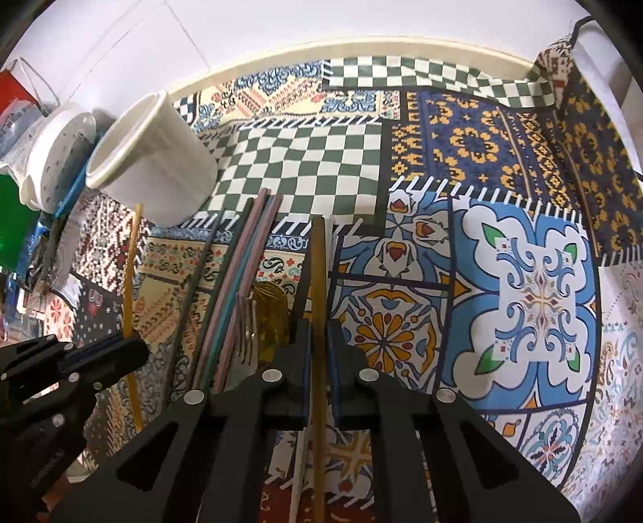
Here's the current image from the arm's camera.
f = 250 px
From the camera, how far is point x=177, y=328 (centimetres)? 15.9 centimetres
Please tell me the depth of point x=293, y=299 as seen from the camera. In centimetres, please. 14.4 centimetres
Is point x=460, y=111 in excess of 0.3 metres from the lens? No
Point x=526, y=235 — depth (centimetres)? 11.6 centimetres
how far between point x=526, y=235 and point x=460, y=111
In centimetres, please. 12.4 centimetres
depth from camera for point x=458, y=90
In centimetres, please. 16.5 centimetres
